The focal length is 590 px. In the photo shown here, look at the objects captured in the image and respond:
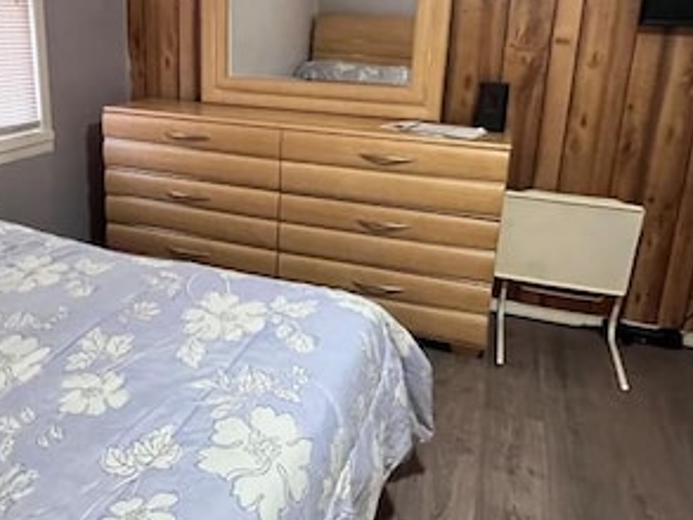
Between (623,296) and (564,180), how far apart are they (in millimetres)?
530

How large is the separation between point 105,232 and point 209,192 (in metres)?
0.74

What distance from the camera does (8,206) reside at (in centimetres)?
235

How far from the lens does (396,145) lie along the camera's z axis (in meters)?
2.23

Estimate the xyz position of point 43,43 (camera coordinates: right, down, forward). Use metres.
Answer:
(-1.31, -0.94, 2.31)

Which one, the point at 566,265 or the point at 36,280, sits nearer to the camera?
the point at 36,280

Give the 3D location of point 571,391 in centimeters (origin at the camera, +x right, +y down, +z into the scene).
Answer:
(82, 46, 241)

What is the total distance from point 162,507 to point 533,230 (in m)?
2.06

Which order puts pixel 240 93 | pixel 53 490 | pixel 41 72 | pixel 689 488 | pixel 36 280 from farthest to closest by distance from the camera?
pixel 240 93 → pixel 41 72 → pixel 689 488 → pixel 36 280 → pixel 53 490

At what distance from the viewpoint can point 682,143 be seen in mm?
2496

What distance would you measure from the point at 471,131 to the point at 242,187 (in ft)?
3.17

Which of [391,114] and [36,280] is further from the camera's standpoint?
[391,114]

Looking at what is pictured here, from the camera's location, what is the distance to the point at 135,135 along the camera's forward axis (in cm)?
251

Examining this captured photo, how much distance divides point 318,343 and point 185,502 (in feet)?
1.60

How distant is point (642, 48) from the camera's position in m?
2.40

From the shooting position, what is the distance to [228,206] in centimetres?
250

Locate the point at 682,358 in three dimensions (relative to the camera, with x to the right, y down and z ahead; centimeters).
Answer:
(136, 37, 269)

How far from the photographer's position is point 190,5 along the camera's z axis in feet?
9.00

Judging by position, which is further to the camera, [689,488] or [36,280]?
[689,488]

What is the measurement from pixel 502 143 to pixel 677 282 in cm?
108

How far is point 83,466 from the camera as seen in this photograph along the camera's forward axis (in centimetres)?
91

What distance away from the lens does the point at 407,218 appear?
231 cm

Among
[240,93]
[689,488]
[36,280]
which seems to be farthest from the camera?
[240,93]
